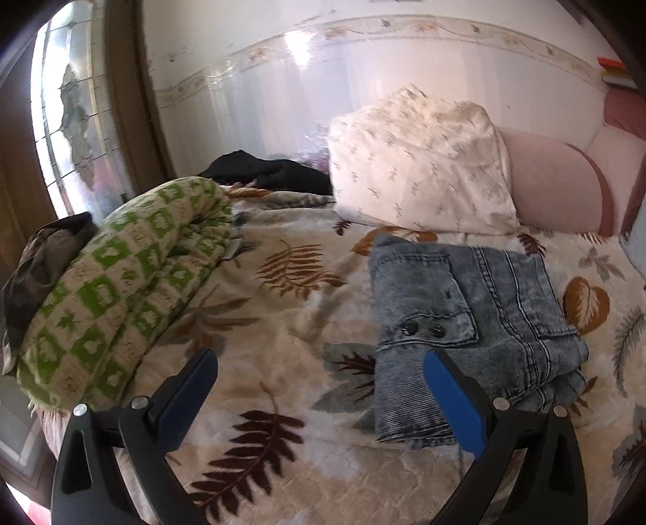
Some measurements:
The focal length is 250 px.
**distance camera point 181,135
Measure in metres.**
Its depth is about 0.881 m.

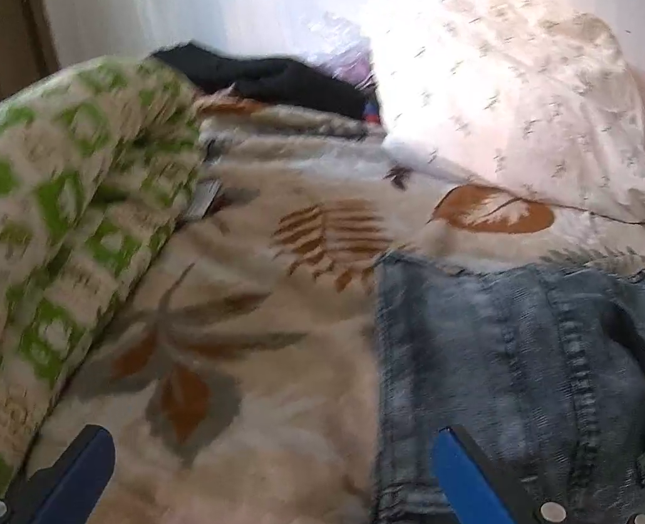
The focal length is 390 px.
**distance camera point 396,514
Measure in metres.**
Its depth is about 0.124 m.

